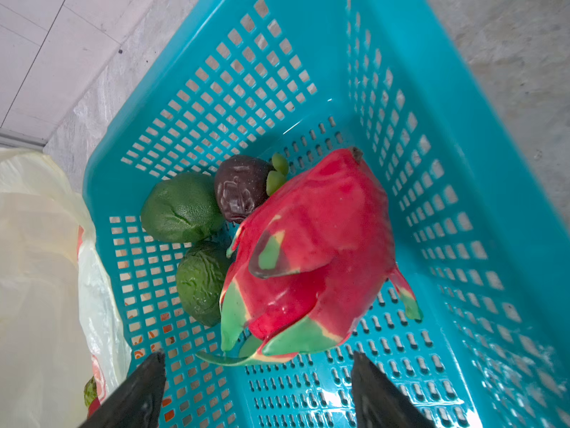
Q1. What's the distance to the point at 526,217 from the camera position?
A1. 76 millimetres

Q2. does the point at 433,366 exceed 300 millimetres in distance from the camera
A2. No

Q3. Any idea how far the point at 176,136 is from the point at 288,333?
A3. 171 millimetres

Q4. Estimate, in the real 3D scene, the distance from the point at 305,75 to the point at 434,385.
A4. 222 millimetres

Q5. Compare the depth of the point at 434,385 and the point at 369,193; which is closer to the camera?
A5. The point at 369,193

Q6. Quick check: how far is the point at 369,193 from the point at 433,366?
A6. 130 millimetres

